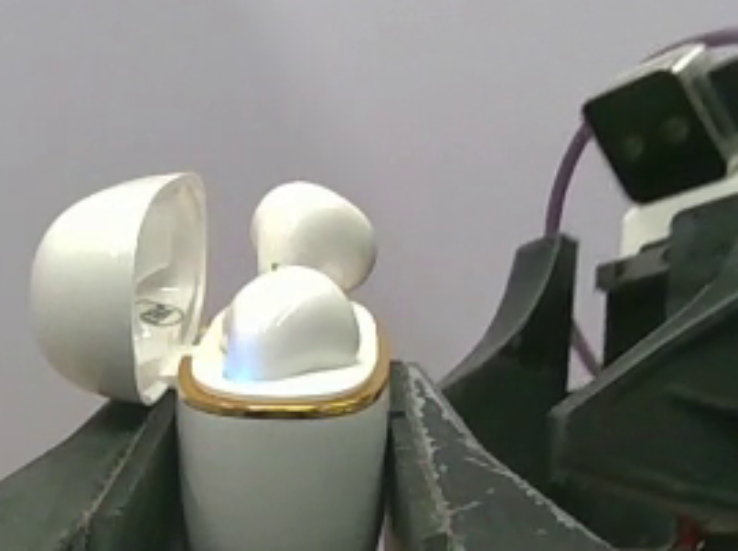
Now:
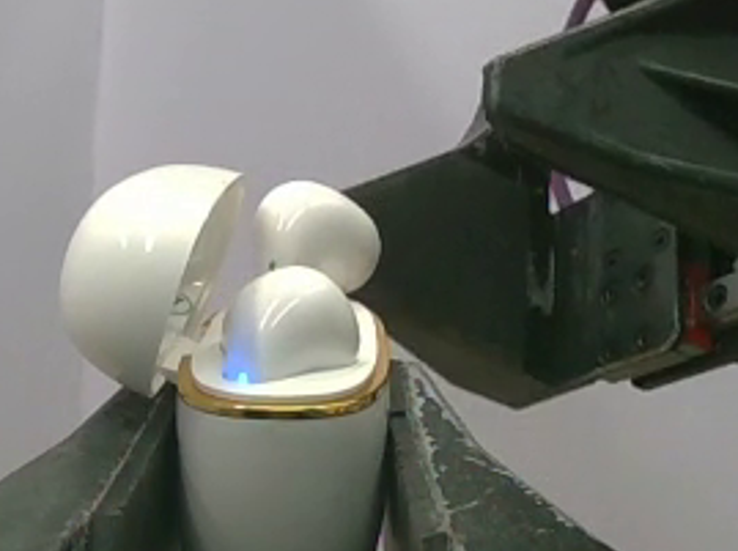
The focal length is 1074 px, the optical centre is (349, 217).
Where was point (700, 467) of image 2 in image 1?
hidden
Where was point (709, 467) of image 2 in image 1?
hidden
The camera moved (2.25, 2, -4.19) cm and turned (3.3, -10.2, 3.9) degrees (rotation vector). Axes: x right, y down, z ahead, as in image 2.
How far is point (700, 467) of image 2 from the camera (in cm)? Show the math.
Match in image 1: hidden, so can't triangulate
Depth by eye ≈ 75.9 cm
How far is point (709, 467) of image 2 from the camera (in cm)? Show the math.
Match in image 1: hidden, so can't triangulate
Depth by eye ≈ 75.6 cm
